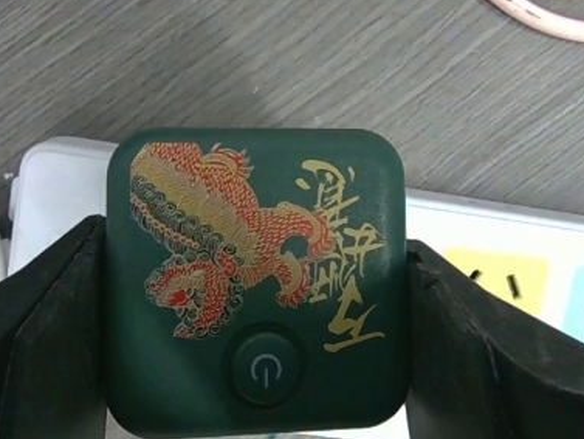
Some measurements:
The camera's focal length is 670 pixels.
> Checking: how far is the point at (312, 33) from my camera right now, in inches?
roughly 8.6 inches
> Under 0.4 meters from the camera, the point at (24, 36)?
yep
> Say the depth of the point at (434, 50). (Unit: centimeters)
roughly 22.2 centimeters
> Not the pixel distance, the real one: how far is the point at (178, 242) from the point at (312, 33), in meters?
roughly 0.122 meters
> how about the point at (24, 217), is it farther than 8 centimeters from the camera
yep
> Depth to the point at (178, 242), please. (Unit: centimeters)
roughly 12.0 centimeters
